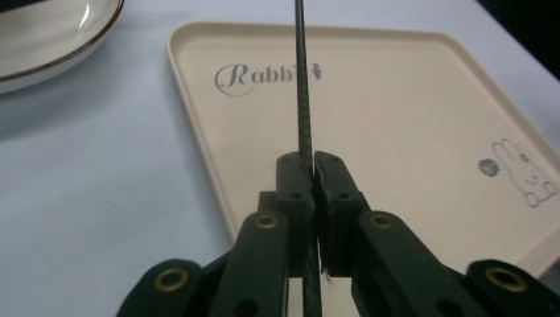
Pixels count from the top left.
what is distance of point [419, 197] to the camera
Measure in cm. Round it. about 22 centimeters
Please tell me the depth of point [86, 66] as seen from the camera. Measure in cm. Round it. about 18 centimeters
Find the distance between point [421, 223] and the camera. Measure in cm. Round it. about 21 centimeters
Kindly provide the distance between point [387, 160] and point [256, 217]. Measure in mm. about 182 millimeters
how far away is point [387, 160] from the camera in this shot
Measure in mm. about 232 millimeters
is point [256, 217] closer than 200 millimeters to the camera yes
